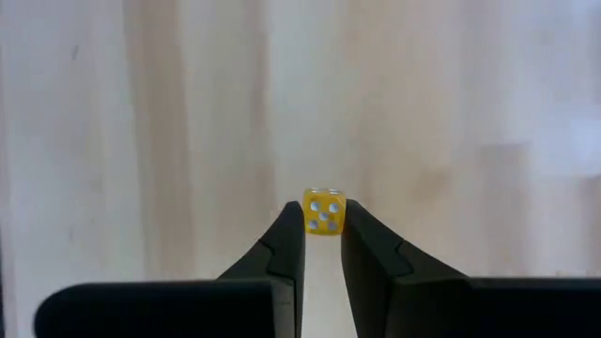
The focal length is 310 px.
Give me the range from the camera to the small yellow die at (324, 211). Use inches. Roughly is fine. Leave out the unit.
4
